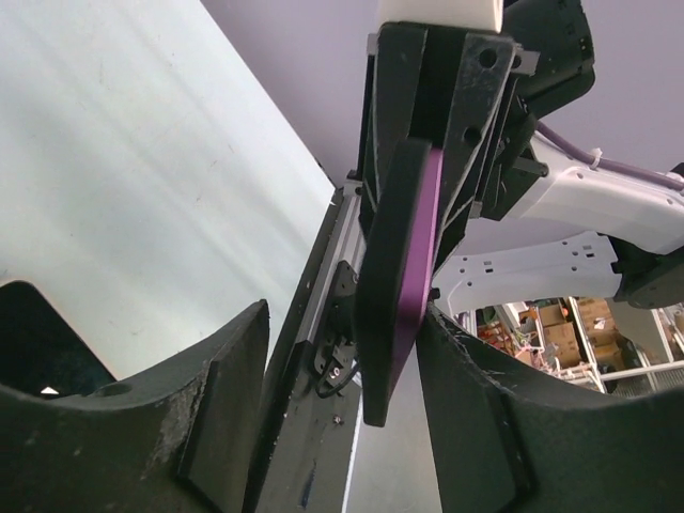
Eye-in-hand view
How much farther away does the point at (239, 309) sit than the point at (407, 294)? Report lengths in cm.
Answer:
32.6
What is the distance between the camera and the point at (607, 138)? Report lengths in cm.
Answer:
66.2
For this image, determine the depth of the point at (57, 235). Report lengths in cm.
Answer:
30.4
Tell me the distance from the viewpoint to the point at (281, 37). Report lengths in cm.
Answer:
64.5
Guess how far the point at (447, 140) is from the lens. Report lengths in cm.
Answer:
18.6
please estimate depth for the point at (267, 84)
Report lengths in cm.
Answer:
69.4
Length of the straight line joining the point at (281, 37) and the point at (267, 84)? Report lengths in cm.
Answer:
7.8
